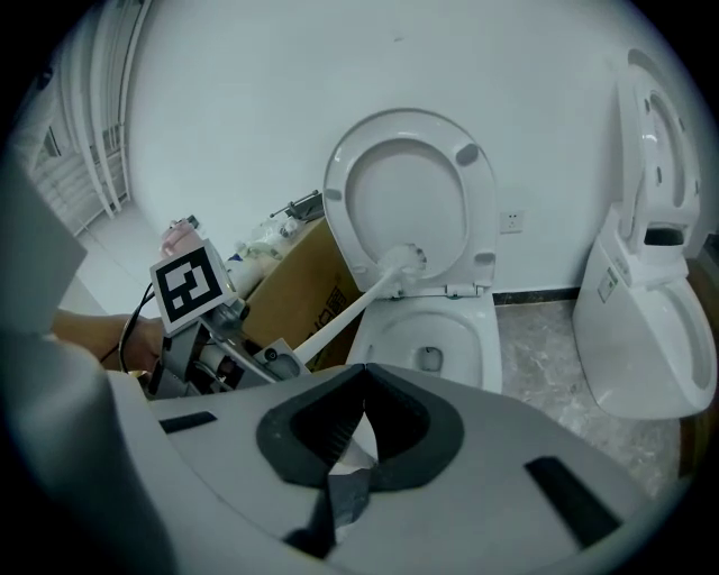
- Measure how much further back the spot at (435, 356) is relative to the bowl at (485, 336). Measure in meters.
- 0.263m.
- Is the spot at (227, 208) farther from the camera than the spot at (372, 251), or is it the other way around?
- The spot at (227, 208).
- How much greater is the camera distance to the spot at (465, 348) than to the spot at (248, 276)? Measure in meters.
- 0.066m.
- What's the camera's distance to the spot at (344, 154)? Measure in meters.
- 0.281m.
